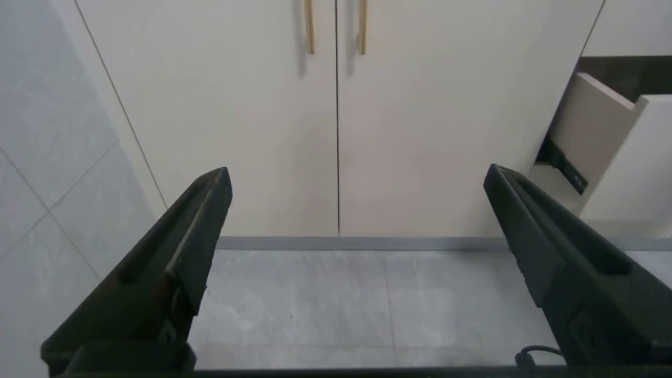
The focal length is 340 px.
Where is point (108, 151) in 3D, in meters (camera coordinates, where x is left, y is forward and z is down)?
(0.433, 0.644, -0.079)

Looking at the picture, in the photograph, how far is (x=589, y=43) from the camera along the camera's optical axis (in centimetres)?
56.0

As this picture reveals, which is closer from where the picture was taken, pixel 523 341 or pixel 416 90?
pixel 416 90

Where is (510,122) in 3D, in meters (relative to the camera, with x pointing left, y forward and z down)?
(-0.344, 0.657, -0.138)

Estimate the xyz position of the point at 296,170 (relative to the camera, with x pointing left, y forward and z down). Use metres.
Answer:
(0.082, 0.739, -0.049)

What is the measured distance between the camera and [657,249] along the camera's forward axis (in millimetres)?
960

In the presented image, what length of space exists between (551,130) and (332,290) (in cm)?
62.0

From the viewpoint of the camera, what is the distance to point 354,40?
22.01 inches

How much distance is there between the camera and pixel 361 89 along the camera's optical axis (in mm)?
615

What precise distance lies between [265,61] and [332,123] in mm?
167

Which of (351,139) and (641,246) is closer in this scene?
(351,139)

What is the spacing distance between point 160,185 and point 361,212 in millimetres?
468

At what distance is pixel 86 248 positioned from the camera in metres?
0.58

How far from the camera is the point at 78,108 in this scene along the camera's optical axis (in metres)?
0.57

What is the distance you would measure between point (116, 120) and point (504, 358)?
3.150 feet

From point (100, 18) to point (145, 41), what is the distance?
0.07 metres

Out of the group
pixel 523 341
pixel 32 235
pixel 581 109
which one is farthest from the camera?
pixel 523 341

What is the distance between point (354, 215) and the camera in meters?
0.83

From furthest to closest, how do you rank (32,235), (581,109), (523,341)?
1. (523,341)
2. (581,109)
3. (32,235)

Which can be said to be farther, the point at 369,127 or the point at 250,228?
the point at 250,228

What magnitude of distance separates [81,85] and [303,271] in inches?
25.00

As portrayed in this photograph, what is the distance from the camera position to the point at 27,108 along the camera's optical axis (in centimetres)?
47.2

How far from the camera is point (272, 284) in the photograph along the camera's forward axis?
89.9 cm
